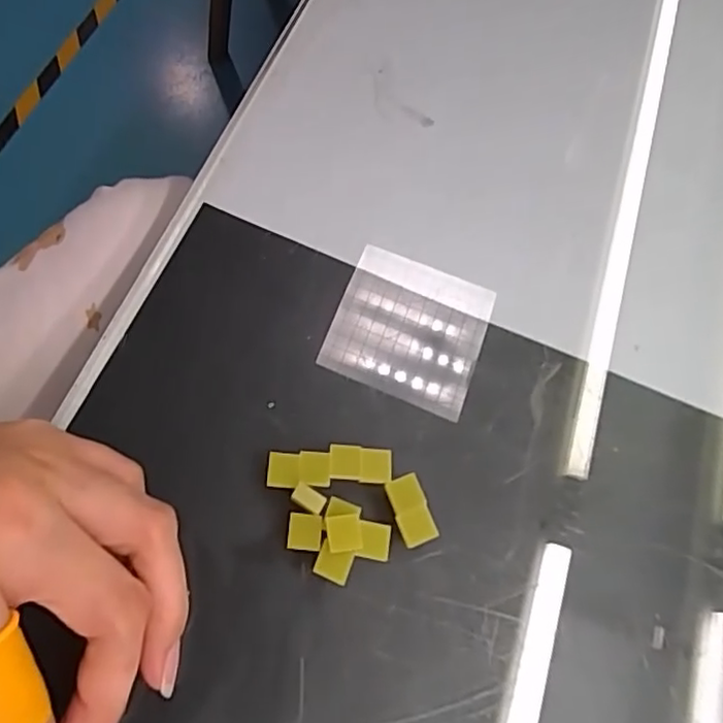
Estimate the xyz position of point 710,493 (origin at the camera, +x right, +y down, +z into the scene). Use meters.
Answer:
(0.473, 0.167, 0.977)

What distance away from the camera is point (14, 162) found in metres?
1.951

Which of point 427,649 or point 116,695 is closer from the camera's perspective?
point 116,695

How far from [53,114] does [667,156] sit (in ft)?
5.715

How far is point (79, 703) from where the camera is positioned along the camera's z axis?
177 mm

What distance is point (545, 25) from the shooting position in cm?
99.2

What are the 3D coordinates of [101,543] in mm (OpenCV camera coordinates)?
(-74, 49, 181)

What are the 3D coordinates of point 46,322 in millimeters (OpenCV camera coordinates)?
(-137, -18, 262)

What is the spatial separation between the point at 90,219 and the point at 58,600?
0.176m

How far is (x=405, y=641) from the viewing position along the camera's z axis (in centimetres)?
21.1

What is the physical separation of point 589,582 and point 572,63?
82.7cm

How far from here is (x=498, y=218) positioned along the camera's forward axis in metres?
1.301

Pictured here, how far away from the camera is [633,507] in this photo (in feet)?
3.350

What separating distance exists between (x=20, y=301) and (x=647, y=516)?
95.6cm

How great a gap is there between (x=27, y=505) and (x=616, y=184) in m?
1.218

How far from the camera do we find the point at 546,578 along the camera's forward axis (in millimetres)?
869

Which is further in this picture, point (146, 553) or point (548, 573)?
point (548, 573)

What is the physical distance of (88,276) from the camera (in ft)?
0.869

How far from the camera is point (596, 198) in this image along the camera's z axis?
1.212 m

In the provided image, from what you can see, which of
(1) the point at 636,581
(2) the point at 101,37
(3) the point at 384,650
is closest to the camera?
(3) the point at 384,650

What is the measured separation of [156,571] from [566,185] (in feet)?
3.935

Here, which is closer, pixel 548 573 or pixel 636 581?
pixel 548 573

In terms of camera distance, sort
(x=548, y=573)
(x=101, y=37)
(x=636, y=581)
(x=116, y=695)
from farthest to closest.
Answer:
1. (x=101, y=37)
2. (x=636, y=581)
3. (x=548, y=573)
4. (x=116, y=695)
